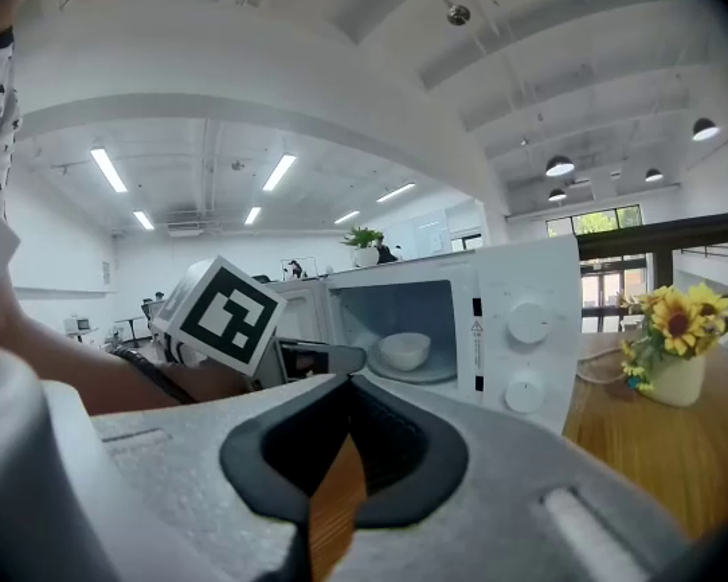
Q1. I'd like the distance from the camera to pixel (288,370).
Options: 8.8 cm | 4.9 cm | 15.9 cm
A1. 15.9 cm

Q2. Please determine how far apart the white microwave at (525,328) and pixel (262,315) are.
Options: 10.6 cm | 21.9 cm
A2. 21.9 cm

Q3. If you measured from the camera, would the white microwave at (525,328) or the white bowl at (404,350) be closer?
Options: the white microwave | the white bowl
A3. the white microwave

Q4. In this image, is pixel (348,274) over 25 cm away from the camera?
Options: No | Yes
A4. Yes

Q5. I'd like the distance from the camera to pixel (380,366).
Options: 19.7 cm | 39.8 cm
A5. 39.8 cm

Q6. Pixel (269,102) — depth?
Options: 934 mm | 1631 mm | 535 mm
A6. 934 mm

